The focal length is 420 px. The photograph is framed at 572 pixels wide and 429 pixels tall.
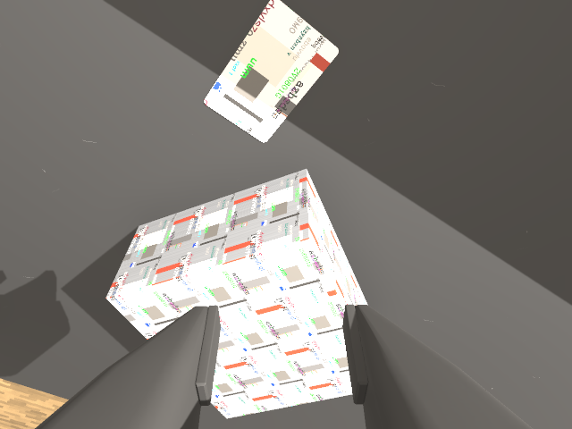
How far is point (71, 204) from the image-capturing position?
357 mm

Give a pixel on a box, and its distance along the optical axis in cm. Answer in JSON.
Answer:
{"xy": [256, 289], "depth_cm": 29.5}

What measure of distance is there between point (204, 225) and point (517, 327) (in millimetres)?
350

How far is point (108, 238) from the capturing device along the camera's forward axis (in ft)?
1.247

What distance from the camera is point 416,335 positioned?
459 millimetres

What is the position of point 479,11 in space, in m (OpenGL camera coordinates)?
(0.119, 0.125, -0.259)

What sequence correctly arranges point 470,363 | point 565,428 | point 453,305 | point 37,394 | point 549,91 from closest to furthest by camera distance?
point 549,91 → point 453,305 → point 470,363 → point 565,428 → point 37,394

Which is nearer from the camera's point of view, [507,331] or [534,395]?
[507,331]

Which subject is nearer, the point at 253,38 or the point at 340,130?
the point at 253,38

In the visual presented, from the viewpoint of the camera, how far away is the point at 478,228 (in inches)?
14.38

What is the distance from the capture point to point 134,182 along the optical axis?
1.124ft

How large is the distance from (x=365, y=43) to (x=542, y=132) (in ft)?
0.494

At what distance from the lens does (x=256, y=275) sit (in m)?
0.286

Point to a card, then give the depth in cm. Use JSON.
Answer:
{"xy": [271, 71], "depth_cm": 28.4}

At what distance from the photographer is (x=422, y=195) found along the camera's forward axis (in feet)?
1.132

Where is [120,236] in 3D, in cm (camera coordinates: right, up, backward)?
(-14.9, -2.0, -37.9)

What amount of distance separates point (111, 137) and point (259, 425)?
1.506ft

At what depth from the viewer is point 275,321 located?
1.038 feet

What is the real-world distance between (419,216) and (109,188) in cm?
26.0
